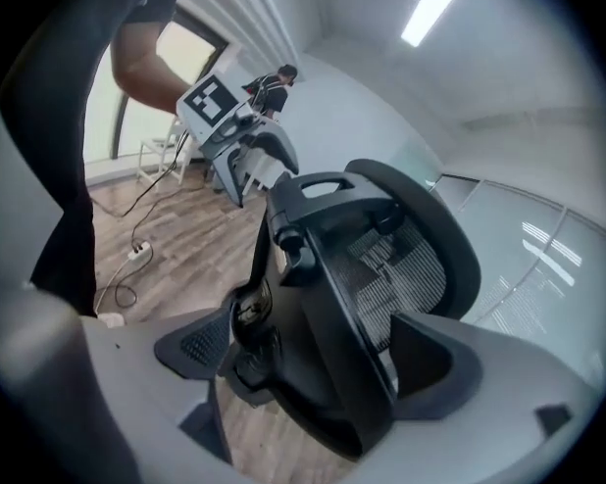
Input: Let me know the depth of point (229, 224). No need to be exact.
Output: About 147 centimetres from the camera.
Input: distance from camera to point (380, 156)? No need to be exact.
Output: Close to 193 centimetres.
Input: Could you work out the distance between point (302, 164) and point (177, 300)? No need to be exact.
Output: I get 237 centimetres.
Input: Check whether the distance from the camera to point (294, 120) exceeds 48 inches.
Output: yes
